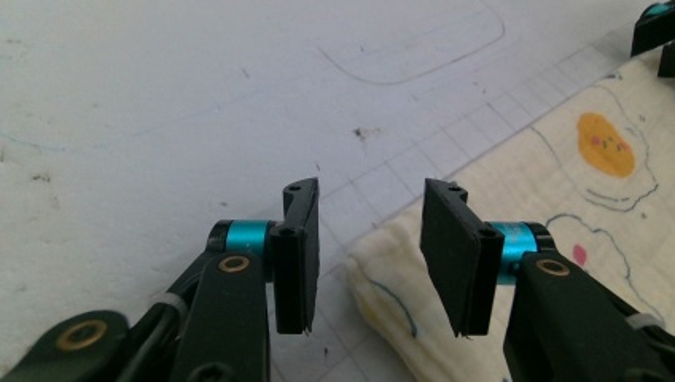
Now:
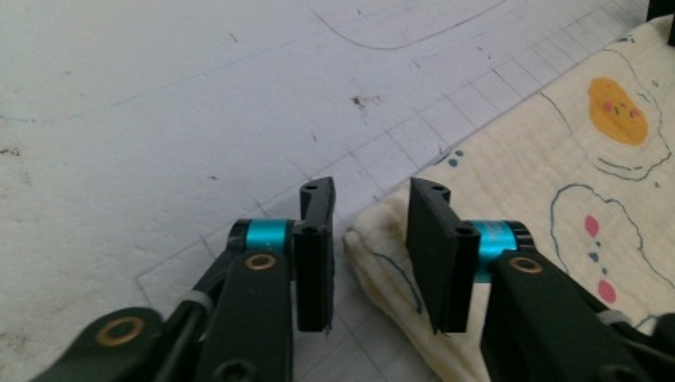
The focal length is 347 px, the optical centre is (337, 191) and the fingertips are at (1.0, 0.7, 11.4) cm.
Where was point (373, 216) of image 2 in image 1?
[372, 242]
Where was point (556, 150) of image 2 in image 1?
[545, 182]
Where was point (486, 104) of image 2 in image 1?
[480, 136]
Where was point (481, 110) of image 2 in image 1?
[476, 142]
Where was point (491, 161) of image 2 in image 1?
[483, 191]
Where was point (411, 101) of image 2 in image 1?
[409, 133]
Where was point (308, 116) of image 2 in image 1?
[312, 147]
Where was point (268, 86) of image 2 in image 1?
[276, 118]
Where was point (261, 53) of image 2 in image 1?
[271, 87]
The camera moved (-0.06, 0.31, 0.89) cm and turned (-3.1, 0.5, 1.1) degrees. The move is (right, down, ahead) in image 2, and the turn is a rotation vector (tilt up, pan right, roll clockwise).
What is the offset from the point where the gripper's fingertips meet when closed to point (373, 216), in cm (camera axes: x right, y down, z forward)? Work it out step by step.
In image 1: (372, 242)
Lens distortion: small
Without the rotation = (372, 242) rotated by (3.1, -0.5, -1.1) degrees = (370, 222)
Disparity in y = 222 - 216 = 6 px, too small to triangulate
Estimated depth: about 9.7 cm
Right of the camera = (x - centre x) * depth / focal length = (373 - 337) * 9.7 / 347 = 1.0 cm
Down from the camera = (y - centre y) * depth / focal length = (216 - 191) * 9.7 / 347 = 0.7 cm
Offset = (right, down, depth) - fingertips = (1.0, 0.7, 9.7) - (1.0, 0.7, 11.4) = (0.0, 0.0, -1.7) cm
Between the fingers? yes
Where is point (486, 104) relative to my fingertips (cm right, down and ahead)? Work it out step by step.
In image 1: (480, 136)
Lens distortion: small, but the point shifts too little to triangulate reliably
Estimated depth: about 16.2 cm
Right of the camera = (x - centre x) * depth / focal length = (486 - 337) * 16.2 / 347 = 7.0 cm
Down from the camera = (y - centre y) * depth / focal length = (104 - 191) * 16.2 / 347 = -4.1 cm
Offset = (right, down, depth) - fingertips = (7.0, -4.1, 16.2) - (1.0, 0.7, 11.4) = (6.0, -4.8, 4.8) cm
Between the fingers? no
